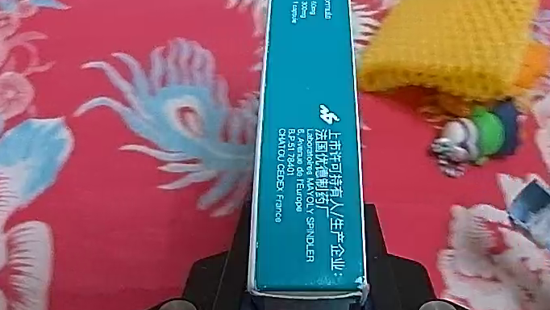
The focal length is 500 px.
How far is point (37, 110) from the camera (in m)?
0.175
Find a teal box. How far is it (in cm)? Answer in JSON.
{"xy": [308, 284], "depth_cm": 7.7}
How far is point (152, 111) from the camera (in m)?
0.195
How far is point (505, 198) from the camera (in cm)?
23.1
